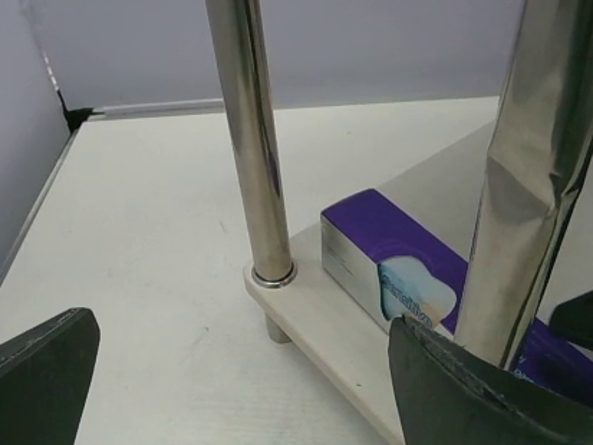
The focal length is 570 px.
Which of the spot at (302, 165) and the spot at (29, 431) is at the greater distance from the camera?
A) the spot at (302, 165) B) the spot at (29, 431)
A
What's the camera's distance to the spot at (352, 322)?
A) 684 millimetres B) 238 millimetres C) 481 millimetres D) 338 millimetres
D
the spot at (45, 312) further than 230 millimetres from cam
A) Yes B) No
A
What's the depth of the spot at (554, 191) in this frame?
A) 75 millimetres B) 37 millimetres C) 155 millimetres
C
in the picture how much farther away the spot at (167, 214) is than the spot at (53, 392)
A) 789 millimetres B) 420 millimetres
B
